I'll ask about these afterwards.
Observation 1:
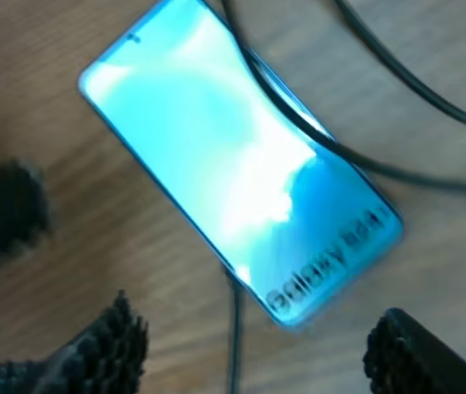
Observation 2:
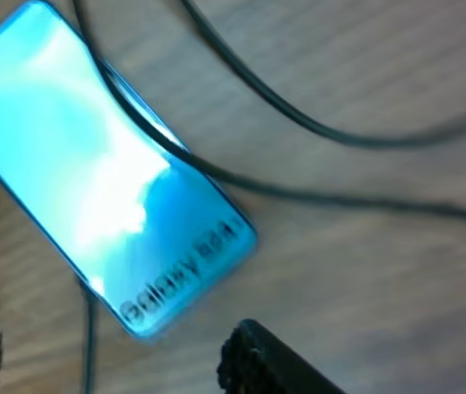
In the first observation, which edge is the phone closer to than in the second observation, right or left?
right
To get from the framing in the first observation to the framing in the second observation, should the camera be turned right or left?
right
